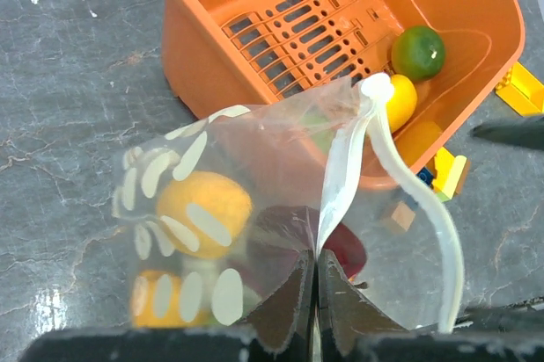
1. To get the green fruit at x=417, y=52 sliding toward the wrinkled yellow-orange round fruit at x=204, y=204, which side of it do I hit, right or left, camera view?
right
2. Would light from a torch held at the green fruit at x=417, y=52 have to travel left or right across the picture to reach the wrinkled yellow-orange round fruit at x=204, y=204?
left
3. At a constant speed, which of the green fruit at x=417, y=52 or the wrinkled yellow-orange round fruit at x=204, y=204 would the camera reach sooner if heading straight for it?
the wrinkled yellow-orange round fruit
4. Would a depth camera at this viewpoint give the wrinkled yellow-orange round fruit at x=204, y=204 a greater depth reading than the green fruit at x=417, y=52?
no
